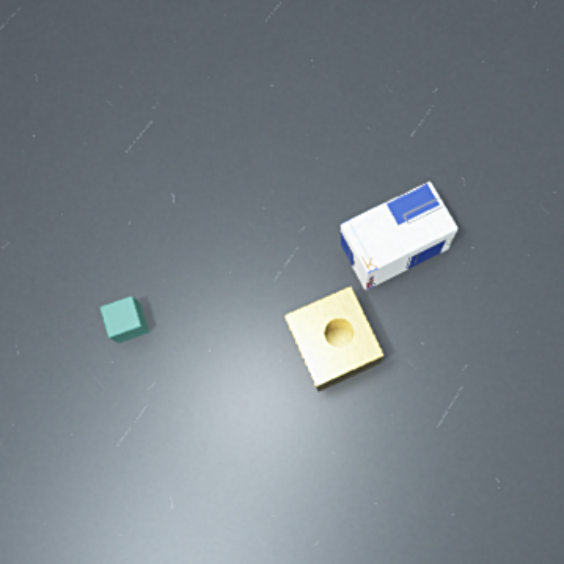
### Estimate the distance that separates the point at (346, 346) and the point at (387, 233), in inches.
4.1

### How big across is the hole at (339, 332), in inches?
1.0

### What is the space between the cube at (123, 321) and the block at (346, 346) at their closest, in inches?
5.1

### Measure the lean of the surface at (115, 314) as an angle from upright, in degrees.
90

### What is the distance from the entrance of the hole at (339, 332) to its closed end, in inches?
1.7

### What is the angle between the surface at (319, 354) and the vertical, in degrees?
90

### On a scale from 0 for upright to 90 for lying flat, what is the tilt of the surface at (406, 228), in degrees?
90

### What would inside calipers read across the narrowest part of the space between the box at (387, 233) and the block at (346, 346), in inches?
0.7

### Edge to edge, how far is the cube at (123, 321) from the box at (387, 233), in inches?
7.7

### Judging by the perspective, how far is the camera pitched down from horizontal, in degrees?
74

